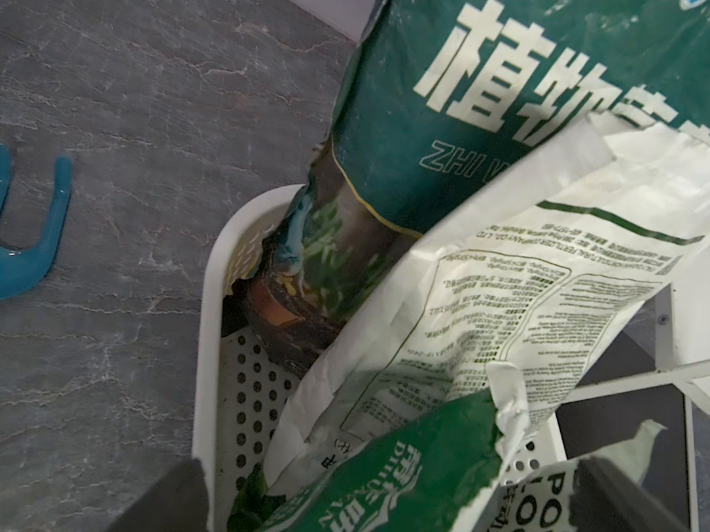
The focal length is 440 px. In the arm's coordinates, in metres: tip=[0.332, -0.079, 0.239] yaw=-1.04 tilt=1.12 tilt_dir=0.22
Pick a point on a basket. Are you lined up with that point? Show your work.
Basket: at (215, 266)
Going straight down, the gripper lands at: (182, 514)
Offset right in the image ≈ -0.024 m, after correcting for the viewing angle (in raw pixels, the point is right of the landing spot)
Offset up in the image ≈ 0.103 m
Image right, in the arm's axes = (cos(yaw), sin(yaw)) = (cos(-1.04), sin(-1.04)) = (0.506, -0.862)
Image up, in the arm's axes = (-sin(yaw), cos(yaw)) = (0.862, 0.506)
Move = offset right × image right + offset up × image up = -0.024 × (0.506, -0.862) + 0.103 × (0.862, 0.506) = (0.077, 0.073) m
Target = tip + move = (0.332, -0.079) + (0.077, 0.073) = (0.409, -0.006) m
Distance to move = √(0.077² + 0.073²) = 0.106 m
Lined up (within 0.02 m)? 0.106 ≥ 0.02, so no
